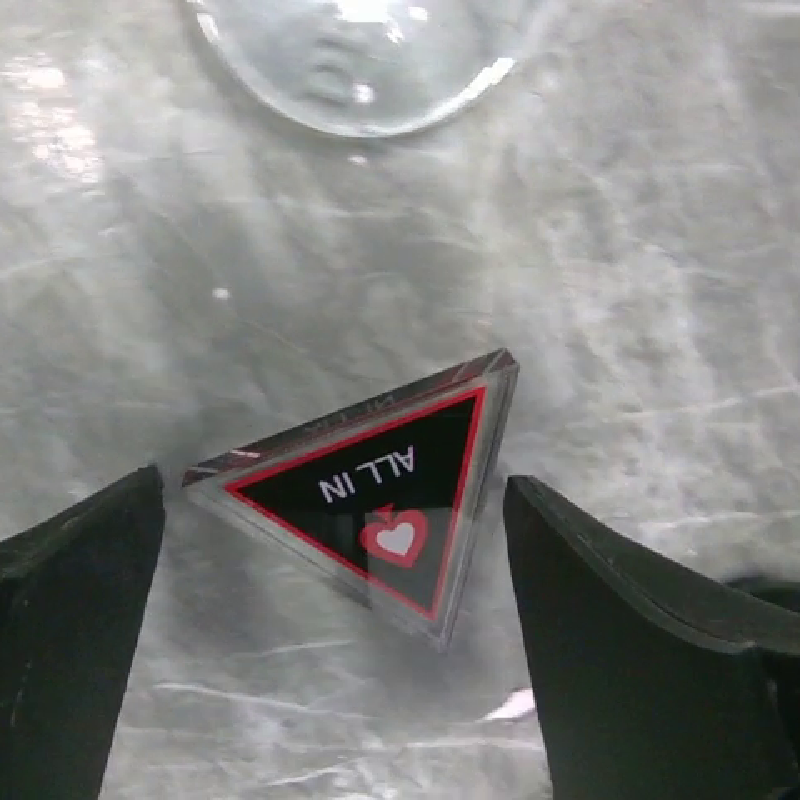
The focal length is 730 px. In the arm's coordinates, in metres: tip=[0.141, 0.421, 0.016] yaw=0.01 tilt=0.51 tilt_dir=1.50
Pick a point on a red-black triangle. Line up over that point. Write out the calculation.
Red-black triangle: pixel (362, 495)
Spot straight below the gripper: (330, 484)
Offset right in the image ≈ 0.007 m
Offset up in the image ≈ -0.002 m
Image right, in the arm's axes = (cos(yaw), sin(yaw)) = (cos(0.01), sin(0.01)) = (1.000, 0.010)
Image up, in the arm's axes = (-sin(yaw), cos(yaw)) = (-0.010, 1.000)
Move = offset right × image right + offset up × image up = 0.007 × (1.000, 0.010) + (-0.002) × (-0.010, 1.000) = (0.007, -0.002) m
Goal = tip + move = (0.141, 0.421) + (0.007, -0.002) = (0.148, 0.419) m
Length of the move = √(0.007² + (-0.002)²) = 0.007 m
Already lined up (within 0.02 m)? 0.007 < 0.02, so yes
